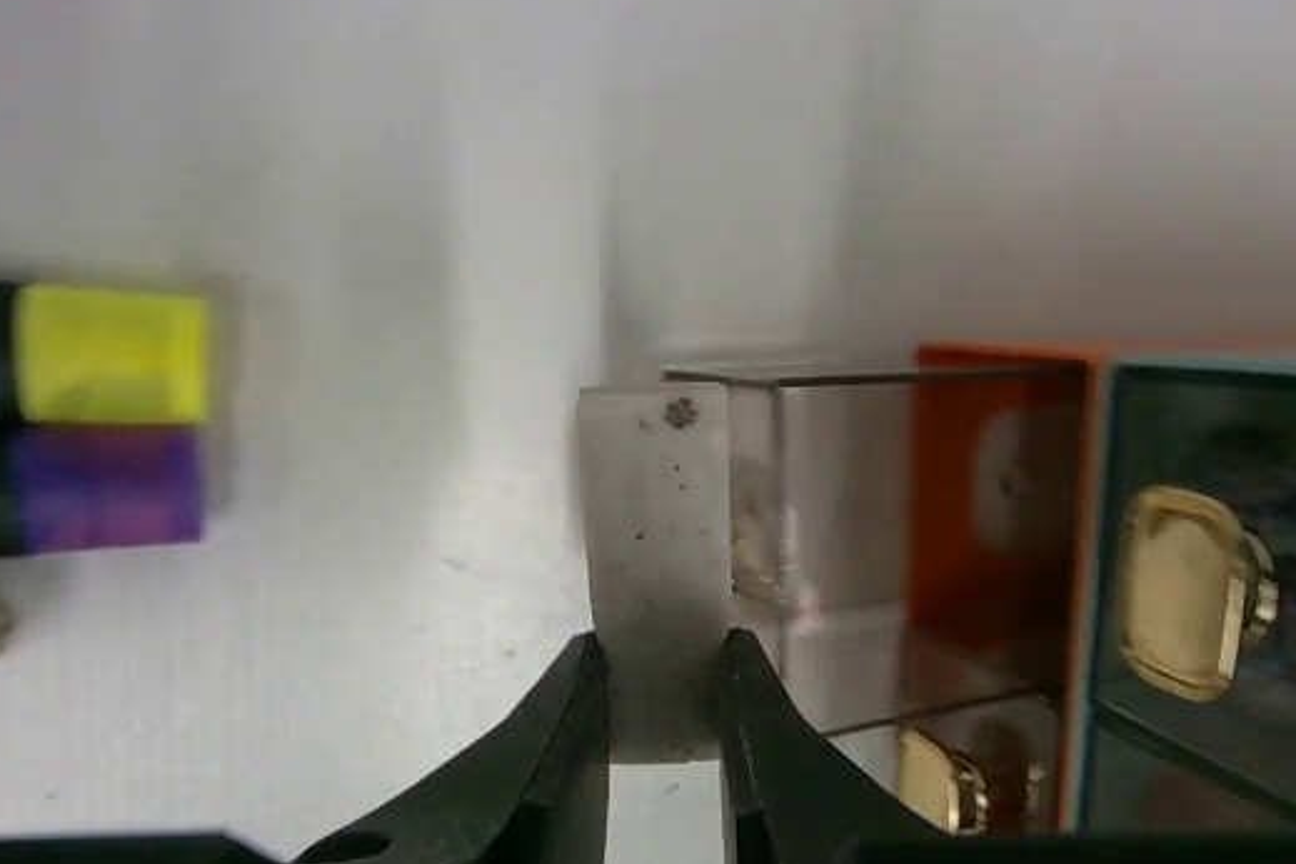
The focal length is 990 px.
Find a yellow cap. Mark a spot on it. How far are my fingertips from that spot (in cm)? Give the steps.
Where the fingertips would meet: pixel (669, 654), depth ≈ 14.9 cm
Yellow cap: pixel (103, 355), depth ≈ 19.4 cm
Ahead = object depth − fingertip depth = 19.4 − 14.9 = 4.5 cm
Right of the fingertips ≈ -11.4 cm
Down from the fingertips ≈ -5.3 cm
Distance = √(ahead² + right² + down²) = √(4.5² + (-11.4)² + (-5.3)²) = 13.4 cm
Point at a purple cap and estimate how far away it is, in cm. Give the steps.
Position in the image: (96, 488)
Edge pixels: (107, 428), (107, 545)
Apparent span = 545 − 428 = 117 px
True span ≈ 2.4 cm
Distance = focal length × true span / apparent span = 990 × 2.4 / 117 = 20.3 cm
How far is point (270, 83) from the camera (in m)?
0.209
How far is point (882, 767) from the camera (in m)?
0.307
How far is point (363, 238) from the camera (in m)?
0.223
